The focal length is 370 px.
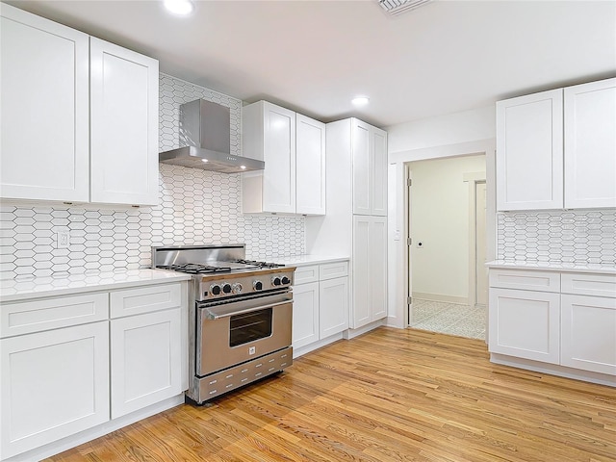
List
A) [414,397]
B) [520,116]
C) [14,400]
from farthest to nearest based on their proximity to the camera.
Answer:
[520,116] → [414,397] → [14,400]

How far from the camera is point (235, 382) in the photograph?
2766 mm

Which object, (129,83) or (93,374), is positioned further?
(129,83)

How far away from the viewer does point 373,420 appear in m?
2.43

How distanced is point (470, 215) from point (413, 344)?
2.71m

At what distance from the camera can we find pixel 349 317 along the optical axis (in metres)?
4.16

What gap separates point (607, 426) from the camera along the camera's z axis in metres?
2.35

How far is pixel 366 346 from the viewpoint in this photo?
399 centimetres

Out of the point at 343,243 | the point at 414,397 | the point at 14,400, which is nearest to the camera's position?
the point at 14,400

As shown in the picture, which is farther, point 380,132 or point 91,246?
point 380,132

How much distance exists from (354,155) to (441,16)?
1968mm

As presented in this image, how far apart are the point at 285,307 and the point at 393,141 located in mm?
2674

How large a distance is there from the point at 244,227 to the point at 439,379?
2234 mm

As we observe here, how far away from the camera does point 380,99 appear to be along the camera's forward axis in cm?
376

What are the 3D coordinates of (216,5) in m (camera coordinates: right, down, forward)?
(-0.53, -1.31, 2.17)

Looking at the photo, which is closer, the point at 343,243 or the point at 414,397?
the point at 414,397

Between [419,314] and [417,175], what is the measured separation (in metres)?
2.44

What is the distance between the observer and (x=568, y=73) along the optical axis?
3.12 meters

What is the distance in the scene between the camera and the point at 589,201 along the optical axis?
316 centimetres

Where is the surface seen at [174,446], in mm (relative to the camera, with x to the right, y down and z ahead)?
(-757, 1221, 2127)

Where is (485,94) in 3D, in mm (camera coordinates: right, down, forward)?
(1723, -1321, 3635)

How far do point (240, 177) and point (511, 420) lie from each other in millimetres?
2947

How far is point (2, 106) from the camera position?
6.57 ft
